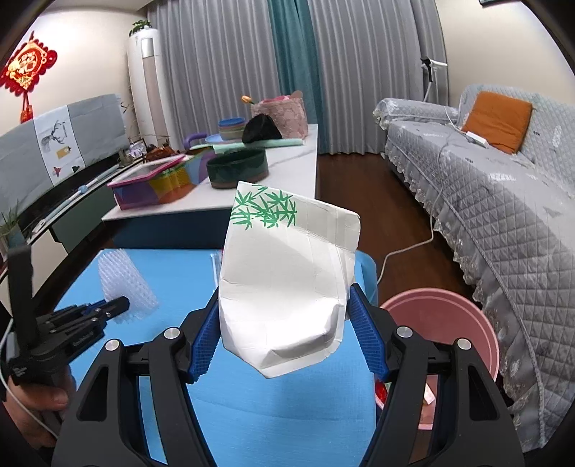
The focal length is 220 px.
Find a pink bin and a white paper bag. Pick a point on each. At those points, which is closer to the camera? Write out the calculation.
Pink bin: pixel (440, 315), depth ≈ 32.7 cm
White paper bag: pixel (288, 261), depth ≈ 10.6 cm
Depths: 10.6 < 32.7
Answer: white paper bag
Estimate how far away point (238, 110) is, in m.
1.92
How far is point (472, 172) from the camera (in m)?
0.50
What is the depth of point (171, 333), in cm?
7.2
